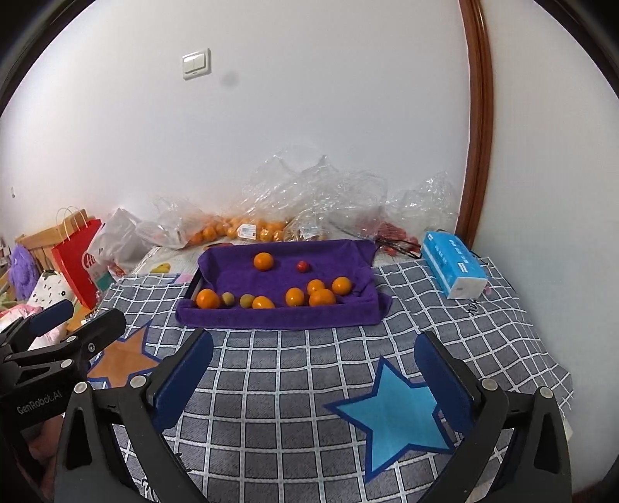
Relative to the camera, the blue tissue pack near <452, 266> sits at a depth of 38.2 centimeters.
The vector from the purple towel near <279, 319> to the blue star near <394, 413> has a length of 21.7 centimeters.
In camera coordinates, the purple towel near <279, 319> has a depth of 35.7 centimeters.
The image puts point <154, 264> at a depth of 52.0 centimeters.
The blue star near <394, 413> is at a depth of 23.6 centimeters.
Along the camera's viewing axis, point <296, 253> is 52.6 centimeters out.
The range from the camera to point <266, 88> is 48.3 centimeters.
